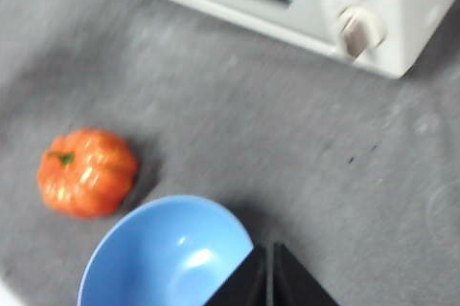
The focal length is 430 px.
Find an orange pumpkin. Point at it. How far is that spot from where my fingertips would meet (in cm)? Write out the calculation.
Where the fingertips would meet: at (270, 258), depth ≈ 12.3 cm
Orange pumpkin: at (88, 169), depth ≈ 37.4 cm
Ahead = object depth - fingertip depth = 37.4 - 12.3 = 25.1 cm
Right of the fingertips ≈ -15.5 cm
Down from the fingertips ≈ -1.7 cm
Total distance = sqrt(ahead^2 + right^2 + down^2) = sqrt(25.1^2 + (-15.5)^2 + (-1.7)^2) = 29.5 cm
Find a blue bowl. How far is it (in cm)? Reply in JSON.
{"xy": [167, 256], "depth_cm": 36.0}
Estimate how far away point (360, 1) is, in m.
0.294
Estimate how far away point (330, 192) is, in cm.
35.6
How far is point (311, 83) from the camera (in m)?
0.407
